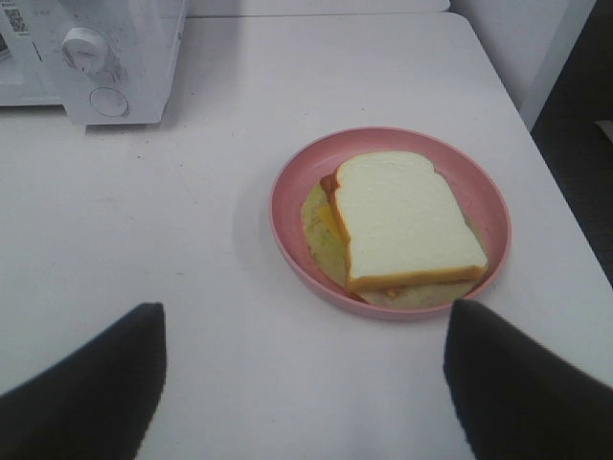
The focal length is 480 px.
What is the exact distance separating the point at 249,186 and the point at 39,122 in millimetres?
255

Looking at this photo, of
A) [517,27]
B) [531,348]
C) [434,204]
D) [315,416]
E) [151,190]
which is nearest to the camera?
[531,348]

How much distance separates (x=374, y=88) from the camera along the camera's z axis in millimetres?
584

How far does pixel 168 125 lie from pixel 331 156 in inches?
7.58

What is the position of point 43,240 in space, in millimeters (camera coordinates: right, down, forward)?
(-236, 26, 433)

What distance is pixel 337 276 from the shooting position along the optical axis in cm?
39.0

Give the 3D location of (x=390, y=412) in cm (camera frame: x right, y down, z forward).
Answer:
(5.9, 14.2, 34.0)

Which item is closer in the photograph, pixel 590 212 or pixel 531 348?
pixel 531 348

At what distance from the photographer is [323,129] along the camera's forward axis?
0.533m

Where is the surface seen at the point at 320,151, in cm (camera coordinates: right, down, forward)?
(1.4, -5.9, 47.3)

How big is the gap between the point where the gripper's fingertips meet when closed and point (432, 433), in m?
0.258

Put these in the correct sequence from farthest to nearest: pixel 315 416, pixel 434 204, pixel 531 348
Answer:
pixel 434 204
pixel 315 416
pixel 531 348

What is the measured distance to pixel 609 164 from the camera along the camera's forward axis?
5.020ft

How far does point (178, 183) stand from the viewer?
478 mm

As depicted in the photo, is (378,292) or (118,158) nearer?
(378,292)

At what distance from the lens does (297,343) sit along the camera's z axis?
0.371 m

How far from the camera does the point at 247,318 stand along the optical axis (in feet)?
1.262

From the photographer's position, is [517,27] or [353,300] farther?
[517,27]

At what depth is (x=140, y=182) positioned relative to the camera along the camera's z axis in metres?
0.478

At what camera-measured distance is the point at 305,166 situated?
0.464m

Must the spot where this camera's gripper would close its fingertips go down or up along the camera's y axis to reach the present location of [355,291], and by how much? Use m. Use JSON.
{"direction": "down", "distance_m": 0.030}

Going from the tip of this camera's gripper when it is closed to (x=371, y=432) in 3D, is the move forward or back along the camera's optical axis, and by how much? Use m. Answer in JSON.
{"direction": "forward", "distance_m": 0.210}

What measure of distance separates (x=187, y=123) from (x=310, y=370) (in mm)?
313

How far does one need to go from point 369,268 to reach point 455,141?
9.33 inches

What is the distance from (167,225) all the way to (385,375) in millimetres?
234

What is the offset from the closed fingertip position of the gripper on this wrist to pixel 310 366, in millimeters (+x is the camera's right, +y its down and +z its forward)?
(3, 85, 239)

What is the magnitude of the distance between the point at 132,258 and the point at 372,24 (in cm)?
46.8
